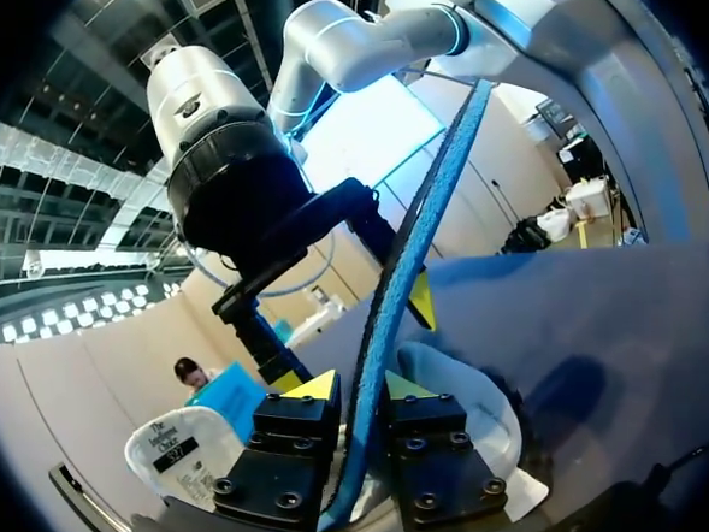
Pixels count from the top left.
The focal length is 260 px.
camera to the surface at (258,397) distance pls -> About 60.1 centimetres.
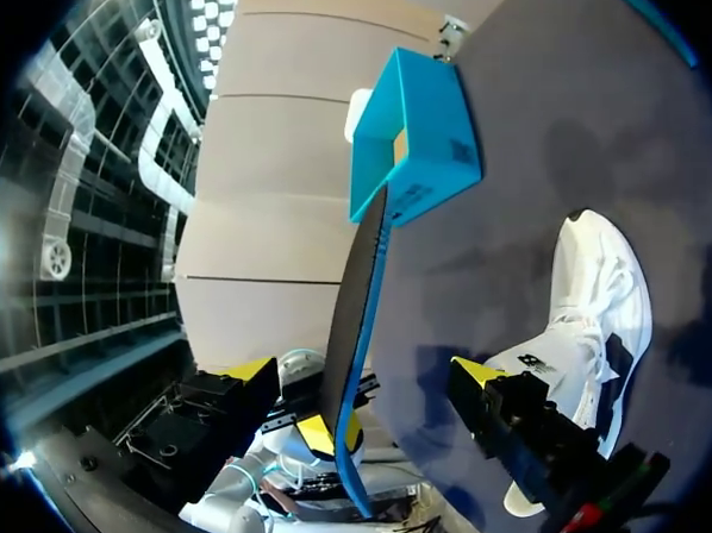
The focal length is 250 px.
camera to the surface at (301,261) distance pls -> About 162.1 centimetres.
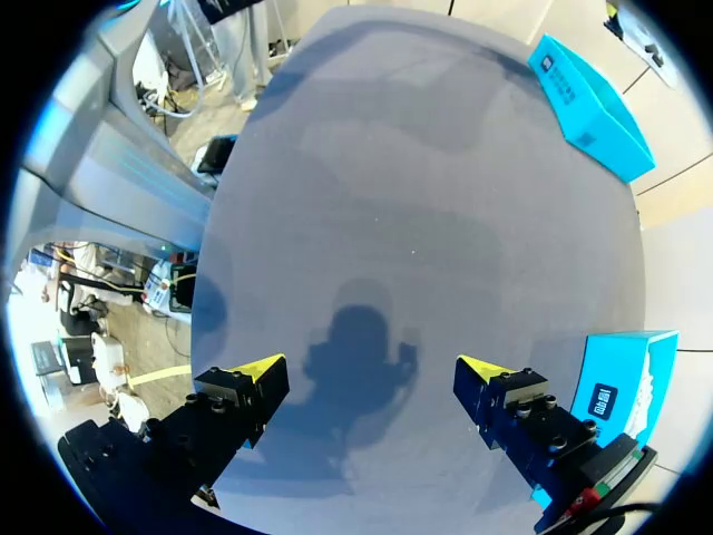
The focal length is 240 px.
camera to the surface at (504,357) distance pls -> About 26.9 centimetres.
